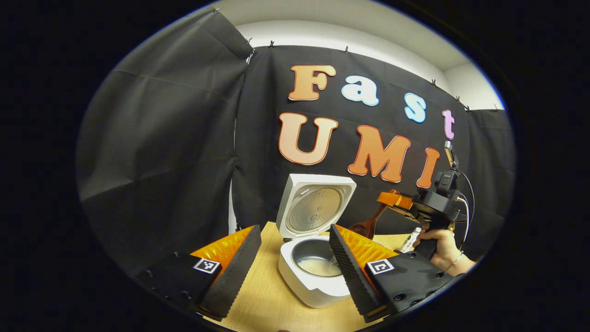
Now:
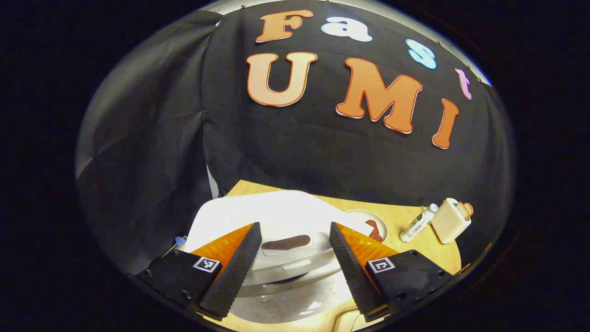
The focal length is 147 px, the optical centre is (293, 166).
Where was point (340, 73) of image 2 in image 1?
[353, 138]
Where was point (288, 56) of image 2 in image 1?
[316, 121]
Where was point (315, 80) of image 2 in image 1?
[334, 143]
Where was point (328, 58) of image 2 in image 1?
[345, 124]
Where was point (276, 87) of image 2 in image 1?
[304, 148]
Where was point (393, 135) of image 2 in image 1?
[387, 185]
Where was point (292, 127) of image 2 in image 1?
hidden
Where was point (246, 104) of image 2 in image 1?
[275, 158]
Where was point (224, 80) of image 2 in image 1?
[257, 133]
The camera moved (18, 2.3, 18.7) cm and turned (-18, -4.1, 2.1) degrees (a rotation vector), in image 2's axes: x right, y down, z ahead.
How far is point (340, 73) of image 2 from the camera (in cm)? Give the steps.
Match in image 1: (353, 138)
Lens distortion: too large to triangulate
Estimated depth ≈ 45.6 cm
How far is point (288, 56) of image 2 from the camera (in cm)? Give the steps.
Match in image 1: (316, 121)
Lens distortion: too large to triangulate
Estimated depth ≈ 46.3 cm
